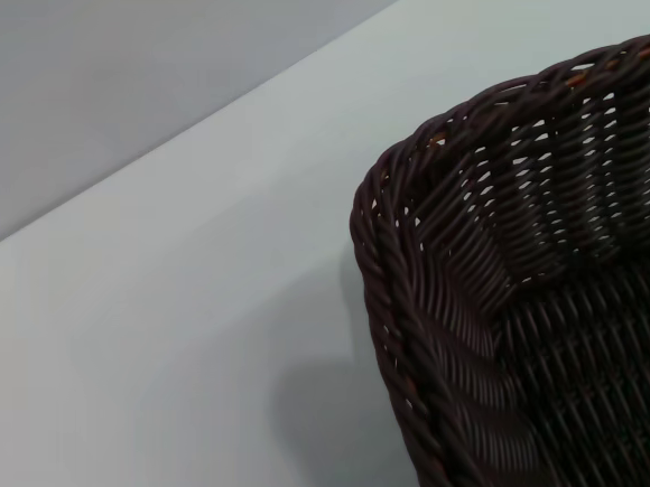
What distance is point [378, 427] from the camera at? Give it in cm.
Roughly 34.8 centimeters from the viewpoint.
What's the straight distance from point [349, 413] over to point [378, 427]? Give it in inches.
About 0.7 inches.
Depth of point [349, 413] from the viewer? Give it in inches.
About 13.9 inches from the camera.
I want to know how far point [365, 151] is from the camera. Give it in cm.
Roughly 41.3 centimeters from the viewpoint.
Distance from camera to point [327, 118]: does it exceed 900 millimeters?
Nope.
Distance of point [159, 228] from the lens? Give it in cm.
Estimated at 42.2 centimeters.
